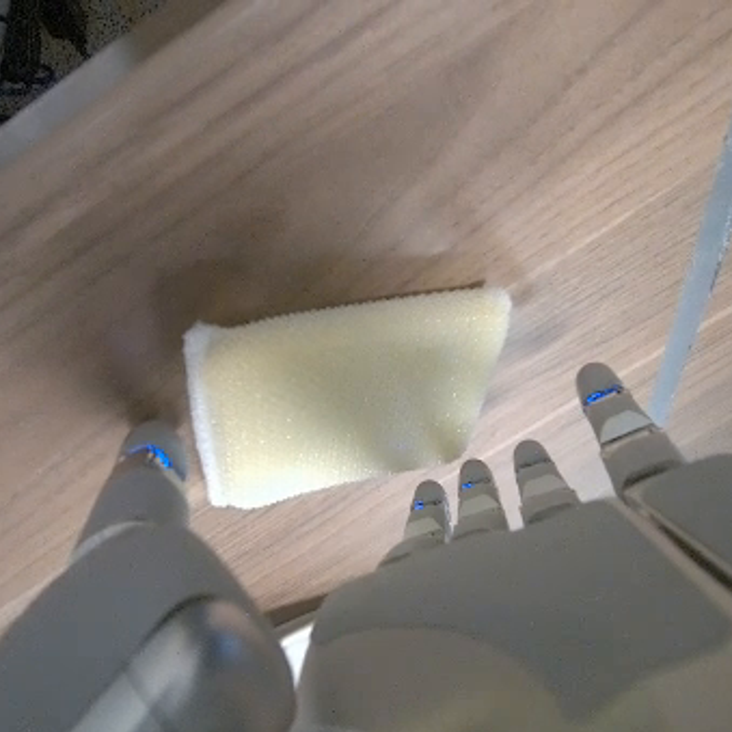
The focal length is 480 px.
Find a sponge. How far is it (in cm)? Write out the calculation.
Position in the image: (337, 389)
Edges: (192, 420), (487, 380)
Span in the image = sqrt((487 - 192)^2 + (420 - 380)^2) = 298 px
Physical span ≈ 10.6 cm
Distance = focal length * physical span / span in the image = 480 * 10.6 / 298 = 17.1 cm
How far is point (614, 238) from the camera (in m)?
0.18
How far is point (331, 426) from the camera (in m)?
0.17
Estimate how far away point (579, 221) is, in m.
0.17
